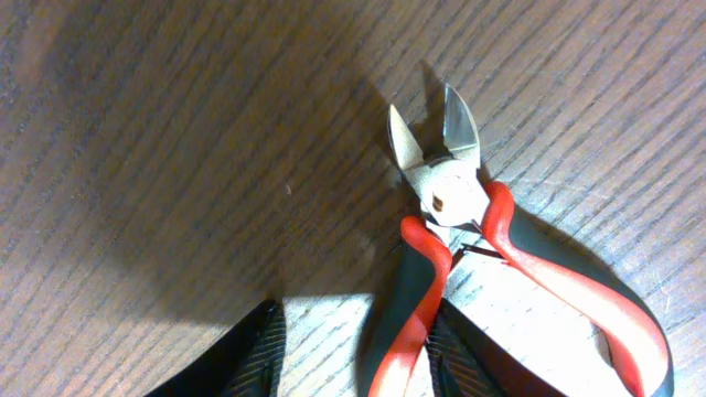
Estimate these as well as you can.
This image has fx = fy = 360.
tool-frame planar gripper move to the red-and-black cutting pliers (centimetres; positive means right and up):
(3, 4)
